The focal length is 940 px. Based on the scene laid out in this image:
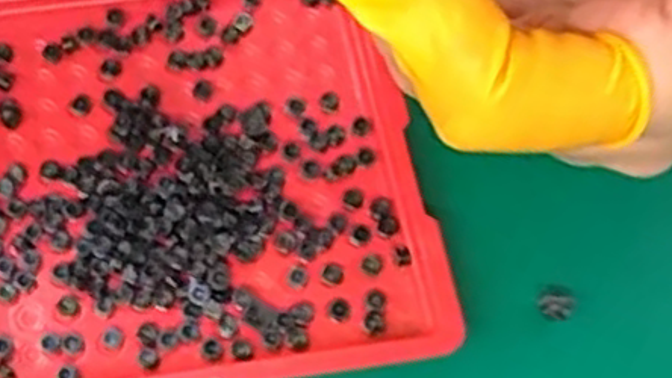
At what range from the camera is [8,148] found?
0.201m

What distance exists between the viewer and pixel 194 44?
0.220 meters

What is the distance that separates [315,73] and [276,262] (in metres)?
0.048

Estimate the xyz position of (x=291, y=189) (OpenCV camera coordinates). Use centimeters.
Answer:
(-1.0, 0.0, 20.9)

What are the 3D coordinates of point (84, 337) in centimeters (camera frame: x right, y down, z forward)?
(-5.1, 3.0, 18.6)

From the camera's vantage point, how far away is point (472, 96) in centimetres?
15.4

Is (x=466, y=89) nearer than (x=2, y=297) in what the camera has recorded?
Yes

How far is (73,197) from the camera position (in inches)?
7.79

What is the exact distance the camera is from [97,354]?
186mm

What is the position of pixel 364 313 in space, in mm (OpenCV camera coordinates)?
(6, 26, 199)

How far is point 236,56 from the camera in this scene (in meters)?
0.221

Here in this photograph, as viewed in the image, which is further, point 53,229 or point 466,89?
point 53,229

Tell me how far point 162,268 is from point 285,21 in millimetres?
70

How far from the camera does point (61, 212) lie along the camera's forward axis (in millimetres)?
196

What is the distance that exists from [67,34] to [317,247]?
76 millimetres

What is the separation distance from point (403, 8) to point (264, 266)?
6.9cm

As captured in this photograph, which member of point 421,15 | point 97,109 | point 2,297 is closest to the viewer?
point 421,15

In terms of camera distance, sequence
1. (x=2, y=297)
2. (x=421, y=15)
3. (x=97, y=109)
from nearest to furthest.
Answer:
1. (x=421, y=15)
2. (x=2, y=297)
3. (x=97, y=109)

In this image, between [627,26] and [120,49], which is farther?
[120,49]

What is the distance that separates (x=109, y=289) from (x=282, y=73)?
66 millimetres

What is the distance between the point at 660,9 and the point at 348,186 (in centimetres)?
7.4

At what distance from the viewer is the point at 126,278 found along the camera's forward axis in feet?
0.626

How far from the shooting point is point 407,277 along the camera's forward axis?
0.669ft
